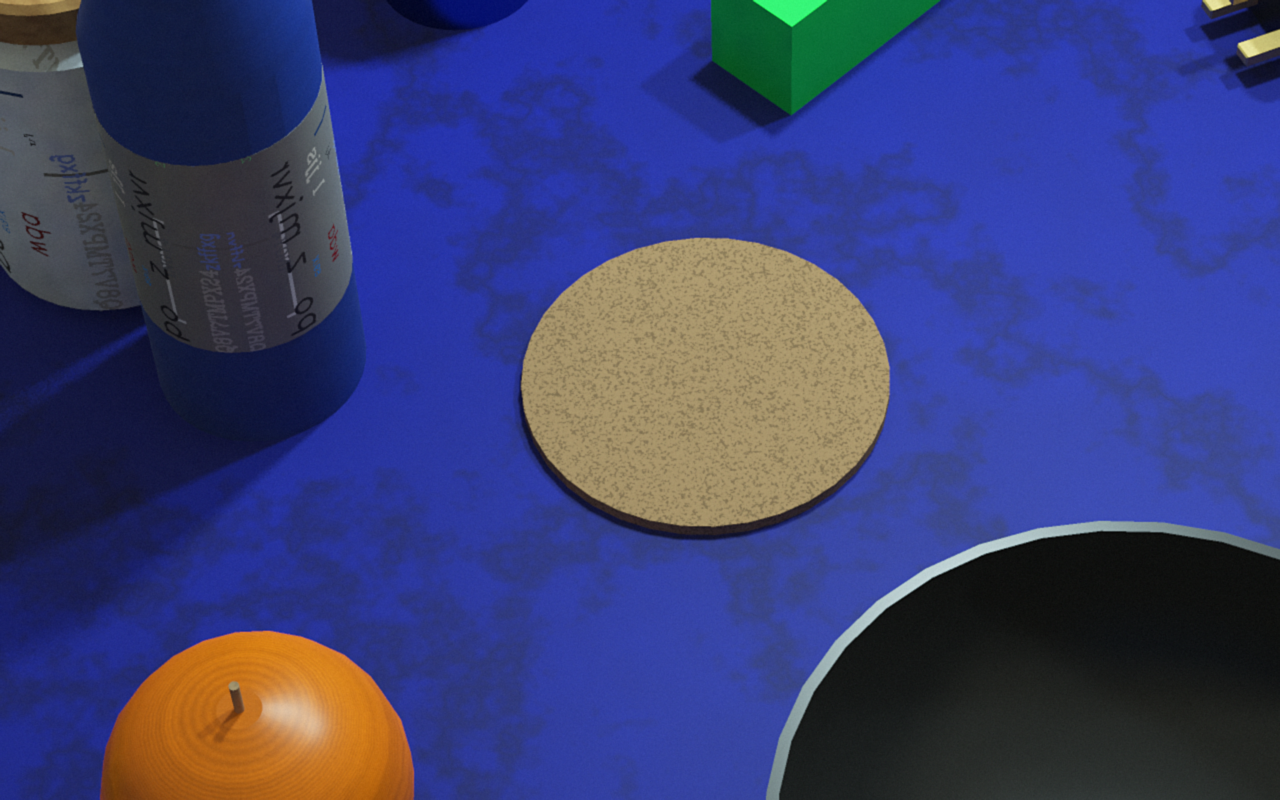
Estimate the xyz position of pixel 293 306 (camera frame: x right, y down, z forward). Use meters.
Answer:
(-0.093, -0.025, 0.853)

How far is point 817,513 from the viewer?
870 millimetres

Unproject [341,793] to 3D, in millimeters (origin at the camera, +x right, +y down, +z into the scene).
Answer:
(-71, 93, 750)

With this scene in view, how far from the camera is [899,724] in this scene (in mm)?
794

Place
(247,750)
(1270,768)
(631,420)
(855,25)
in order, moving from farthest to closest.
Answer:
(855,25)
(631,420)
(1270,768)
(247,750)

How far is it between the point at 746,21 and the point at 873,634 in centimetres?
24.2

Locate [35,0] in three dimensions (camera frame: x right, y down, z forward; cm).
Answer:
(-15.8, -10.4, 82.6)

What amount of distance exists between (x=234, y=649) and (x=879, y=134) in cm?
29.1

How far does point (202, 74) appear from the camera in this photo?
779 mm

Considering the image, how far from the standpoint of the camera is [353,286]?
88.1cm

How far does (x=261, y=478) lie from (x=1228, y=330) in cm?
27.8

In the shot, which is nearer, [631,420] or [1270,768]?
[1270,768]

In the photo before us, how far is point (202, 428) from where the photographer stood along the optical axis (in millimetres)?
893

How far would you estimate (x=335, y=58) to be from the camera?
0.983 metres

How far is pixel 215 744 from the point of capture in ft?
2.452

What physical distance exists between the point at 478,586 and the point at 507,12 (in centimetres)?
21.7

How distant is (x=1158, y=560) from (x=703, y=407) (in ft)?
0.492

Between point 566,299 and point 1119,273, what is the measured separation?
161 millimetres

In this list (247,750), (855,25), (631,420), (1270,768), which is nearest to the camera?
(247,750)

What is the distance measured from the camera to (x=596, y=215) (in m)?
0.940

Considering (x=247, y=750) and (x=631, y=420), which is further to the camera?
(x=631, y=420)

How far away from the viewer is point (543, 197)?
3.100 ft
